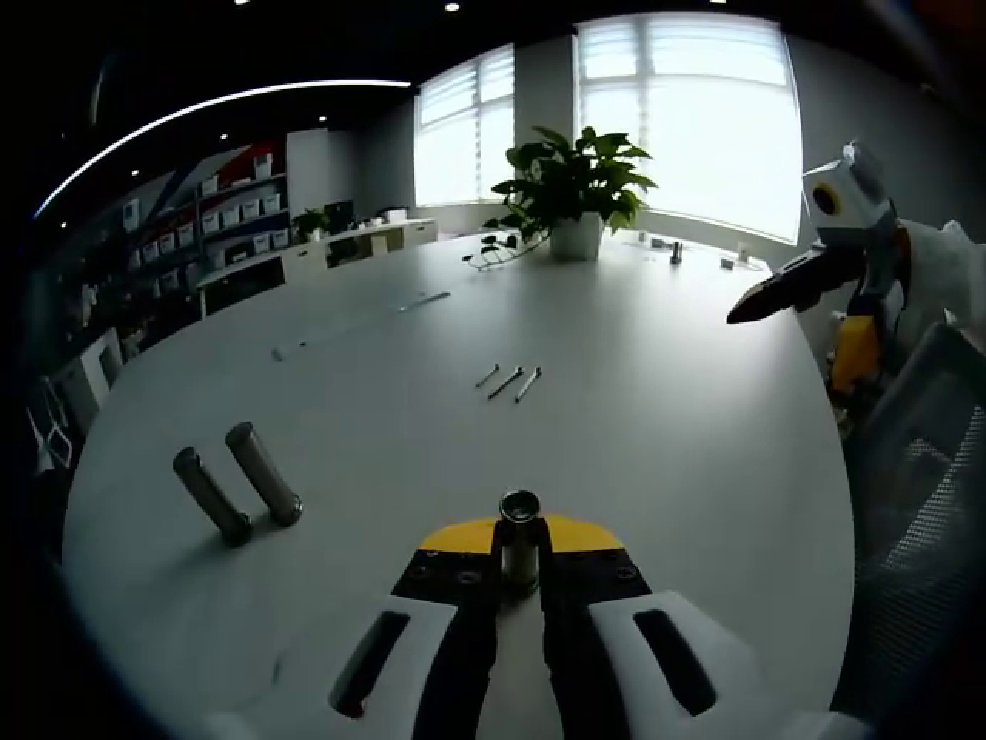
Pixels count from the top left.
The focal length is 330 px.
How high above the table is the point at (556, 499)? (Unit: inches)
0 inches

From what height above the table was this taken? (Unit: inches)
6 inches

